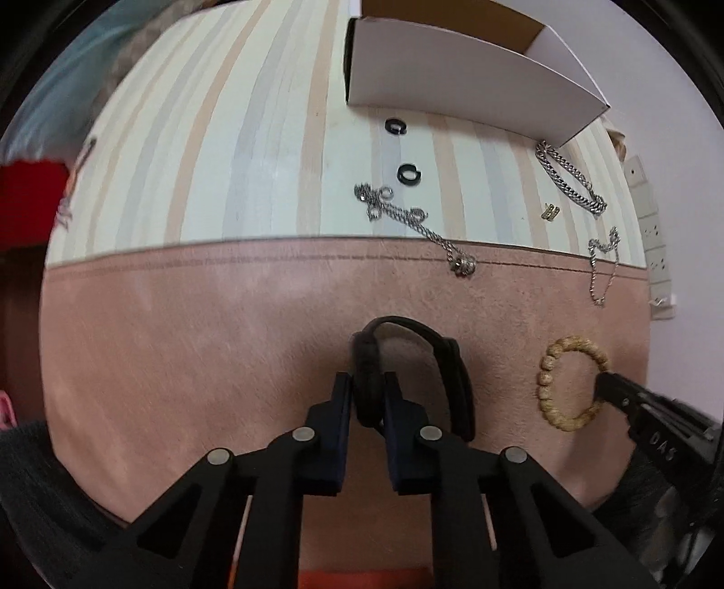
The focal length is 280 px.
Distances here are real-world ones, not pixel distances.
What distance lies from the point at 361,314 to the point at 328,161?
0.088 metres

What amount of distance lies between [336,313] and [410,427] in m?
0.068

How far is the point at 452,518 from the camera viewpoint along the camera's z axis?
46 mm

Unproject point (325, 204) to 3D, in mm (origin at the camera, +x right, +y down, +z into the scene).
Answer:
(-21, -54, 138)

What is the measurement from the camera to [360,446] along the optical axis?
0.425ft

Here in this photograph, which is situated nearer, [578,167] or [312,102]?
[312,102]

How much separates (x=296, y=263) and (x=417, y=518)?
16.1 cm

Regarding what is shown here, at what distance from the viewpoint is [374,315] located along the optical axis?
13.6 cm

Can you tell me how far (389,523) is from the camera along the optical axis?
4.97 inches

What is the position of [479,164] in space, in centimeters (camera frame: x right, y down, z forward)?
(7.4, -9.2, 15.1)

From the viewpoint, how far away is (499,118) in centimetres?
14.7

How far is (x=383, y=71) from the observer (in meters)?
0.116

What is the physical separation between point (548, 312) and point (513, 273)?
3.6cm

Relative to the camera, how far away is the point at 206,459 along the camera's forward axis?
6.2 centimetres

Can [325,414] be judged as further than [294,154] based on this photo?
No

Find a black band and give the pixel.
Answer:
(410, 376)

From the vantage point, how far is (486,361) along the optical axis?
14.0 cm

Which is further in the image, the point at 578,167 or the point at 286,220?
the point at 578,167

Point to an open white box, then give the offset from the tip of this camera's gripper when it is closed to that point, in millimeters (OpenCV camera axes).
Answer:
(475, 86), offset (68, -170, -11)
